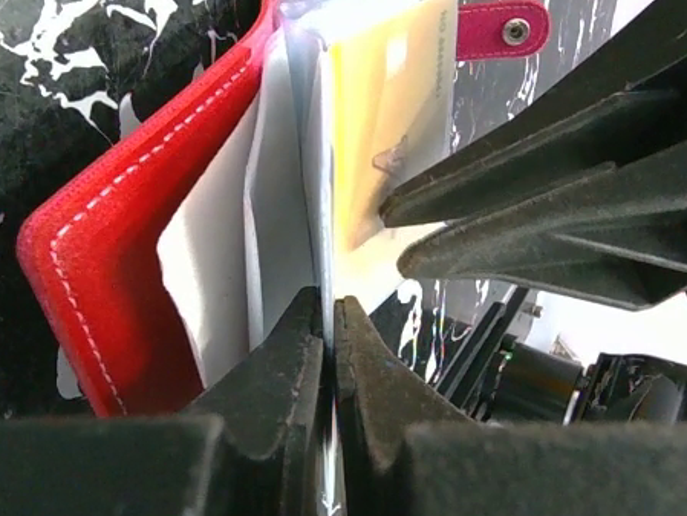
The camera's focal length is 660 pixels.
Operator: camera to the surface at [522, 377] distance pls
Robot: 47.2 cm
Operator: Taking depth into account, what's the distance between the surface at [438, 418] and the surface at [450, 349]?
Robot: 32.0 cm
Operator: Work out how far the surface at [245, 199] is from the camera's viewpoint.
Robot: 12.0 cm
